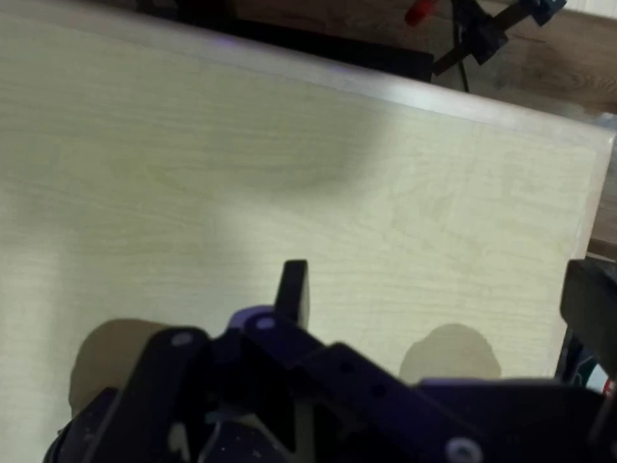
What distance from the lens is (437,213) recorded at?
0.435 meters

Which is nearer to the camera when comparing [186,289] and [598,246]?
[186,289]

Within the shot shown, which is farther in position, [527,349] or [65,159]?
[527,349]

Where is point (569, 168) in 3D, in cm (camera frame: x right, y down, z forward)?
(25.4, -6.2, 43.9)

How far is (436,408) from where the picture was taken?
0.252ft

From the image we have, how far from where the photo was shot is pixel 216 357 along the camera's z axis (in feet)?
0.367

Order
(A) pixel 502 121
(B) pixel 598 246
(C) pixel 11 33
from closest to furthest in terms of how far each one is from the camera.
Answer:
(C) pixel 11 33, (A) pixel 502 121, (B) pixel 598 246

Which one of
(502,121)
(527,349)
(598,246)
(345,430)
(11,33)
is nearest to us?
(345,430)

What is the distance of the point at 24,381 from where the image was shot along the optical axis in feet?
1.401

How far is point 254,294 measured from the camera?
1.418 ft

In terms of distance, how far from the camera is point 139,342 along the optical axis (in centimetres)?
43.0

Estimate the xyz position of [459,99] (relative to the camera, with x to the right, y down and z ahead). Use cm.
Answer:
(13.8, -12.1, 42.3)

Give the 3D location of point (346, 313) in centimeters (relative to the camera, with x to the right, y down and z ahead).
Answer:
(3.6, 7.7, 44.1)

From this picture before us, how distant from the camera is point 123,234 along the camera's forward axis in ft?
1.366

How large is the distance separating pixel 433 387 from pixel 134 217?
36.7 cm

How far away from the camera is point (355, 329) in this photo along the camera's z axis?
1.456ft

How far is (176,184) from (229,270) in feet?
0.285

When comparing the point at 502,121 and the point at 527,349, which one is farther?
the point at 527,349

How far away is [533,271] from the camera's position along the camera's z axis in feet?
1.476

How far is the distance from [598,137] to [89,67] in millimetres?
460

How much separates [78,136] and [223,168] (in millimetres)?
117

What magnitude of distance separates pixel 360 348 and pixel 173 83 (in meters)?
0.287

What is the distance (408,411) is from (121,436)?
49mm
